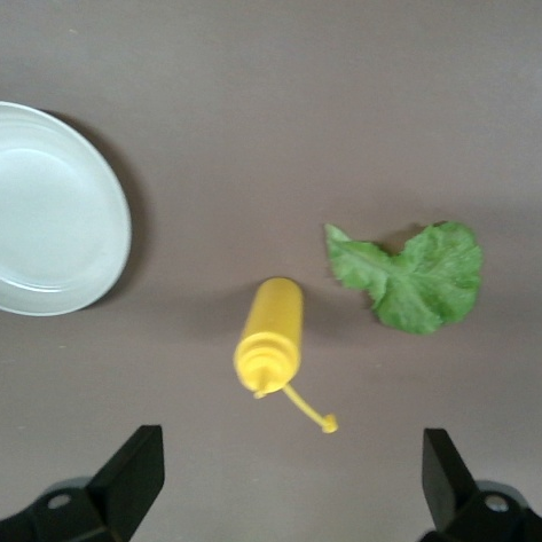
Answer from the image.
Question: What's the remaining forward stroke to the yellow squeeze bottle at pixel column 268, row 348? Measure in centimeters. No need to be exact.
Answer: approx. 16 centimeters

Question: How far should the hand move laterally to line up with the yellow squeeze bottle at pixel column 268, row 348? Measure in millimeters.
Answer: left 29 millimeters

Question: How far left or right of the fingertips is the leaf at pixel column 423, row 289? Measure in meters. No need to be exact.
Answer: right 0.11 meters

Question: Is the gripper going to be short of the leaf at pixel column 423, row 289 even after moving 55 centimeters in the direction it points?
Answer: no

